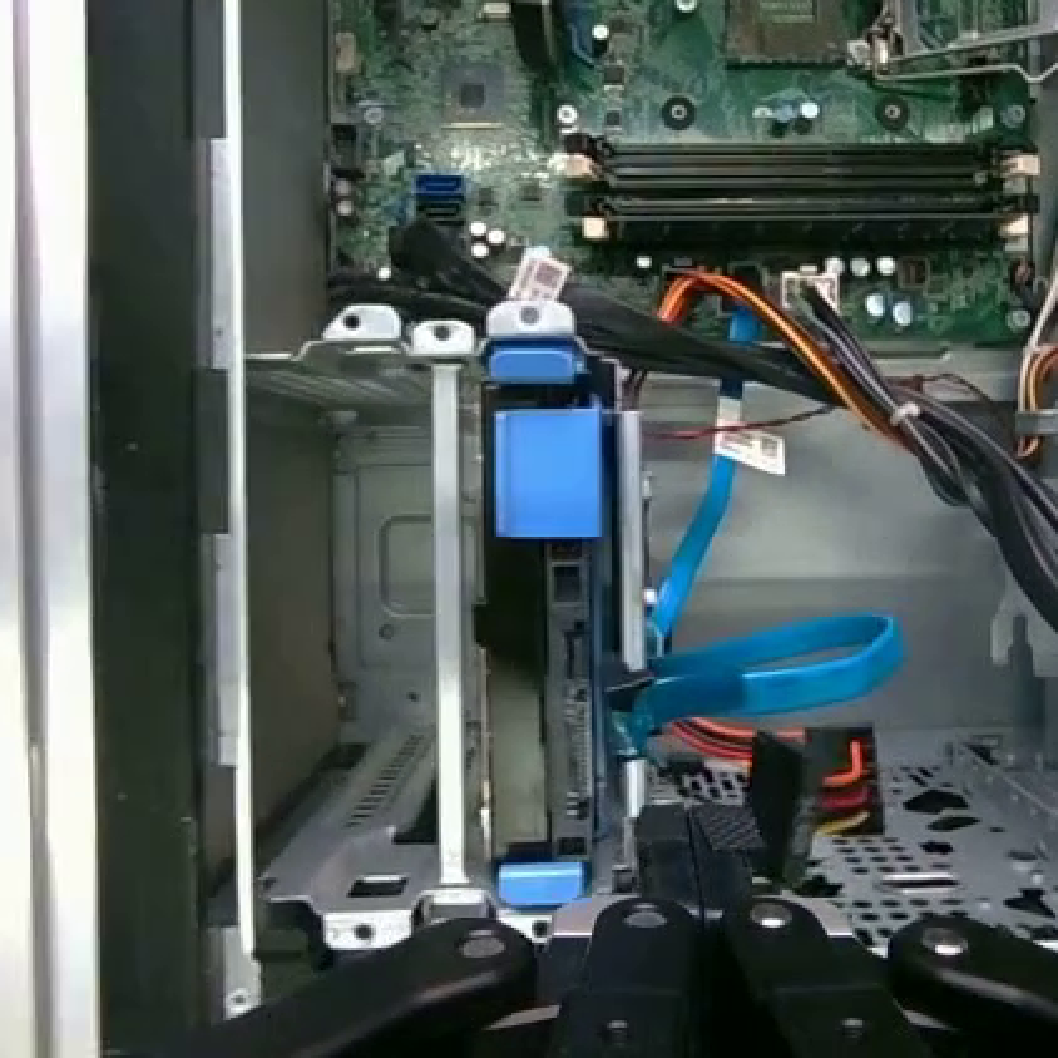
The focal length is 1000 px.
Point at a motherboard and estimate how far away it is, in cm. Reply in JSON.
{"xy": [640, 66], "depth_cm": 34.5}
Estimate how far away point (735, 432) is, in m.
0.297
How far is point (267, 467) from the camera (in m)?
0.275
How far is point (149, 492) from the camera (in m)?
0.184
